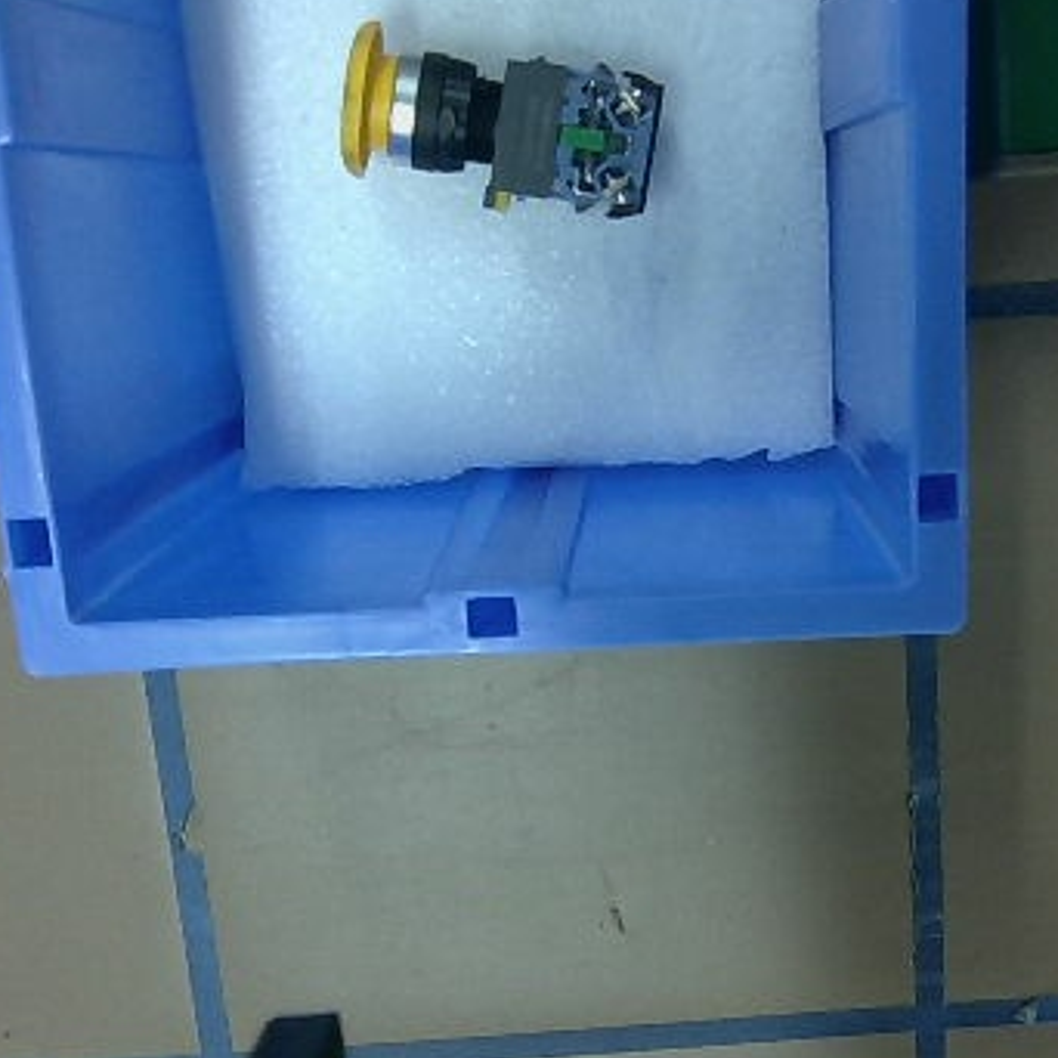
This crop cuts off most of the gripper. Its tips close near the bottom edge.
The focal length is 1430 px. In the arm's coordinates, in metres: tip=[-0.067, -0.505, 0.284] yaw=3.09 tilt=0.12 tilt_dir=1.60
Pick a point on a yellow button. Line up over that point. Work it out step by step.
Yellow button: pixel (502, 119)
Going straight down, the gripper lands at: (711, 639)
Gap right in the image ≈ -0.048 m
Gap up in the image ≈ 0.112 m
Image right, in the arm's axes = (cos(yaw), sin(yaw)) = (cos(3.09), sin(3.09)) = (-0.999, 0.052)
Image up, in the arm's axes = (-sin(yaw), cos(yaw)) = (-0.052, -0.999)
Move = gap right · image right + gap up · image up = -0.048 · (-0.999, 0.052) + 0.112 · (-0.052, -0.999) = (0.042, -0.114) m
New position = tip + move = (-0.067, -0.505) + (0.042, -0.114) = (-0.025, -0.619) m
Length of the move = √(0.042² + (-0.114)²) = 0.121 m
Lined up already (within 0.02 m)? 0.121 ≥ 0.02, so no
